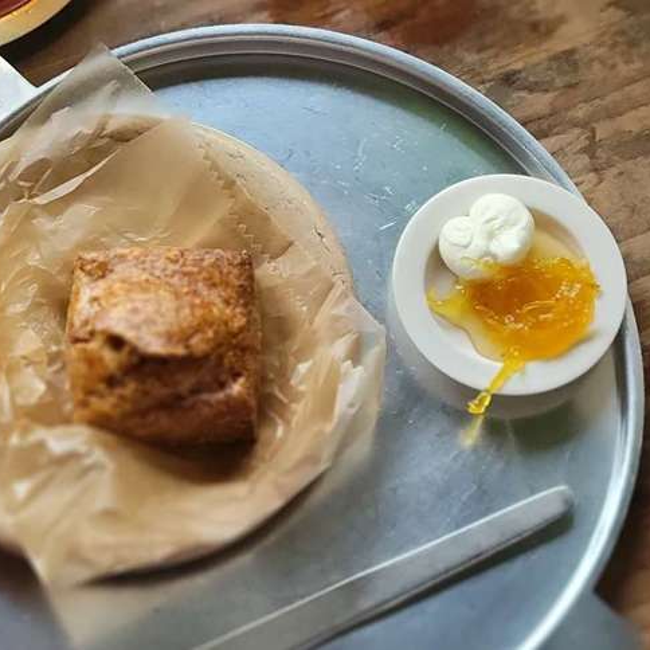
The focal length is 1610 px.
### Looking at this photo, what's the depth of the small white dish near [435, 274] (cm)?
62.3

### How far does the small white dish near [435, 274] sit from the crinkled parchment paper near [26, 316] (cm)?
15.8

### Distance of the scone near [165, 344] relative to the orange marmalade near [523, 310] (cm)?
14.3

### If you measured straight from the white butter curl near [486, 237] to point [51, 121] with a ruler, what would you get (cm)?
17.4

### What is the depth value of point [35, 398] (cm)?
58.6

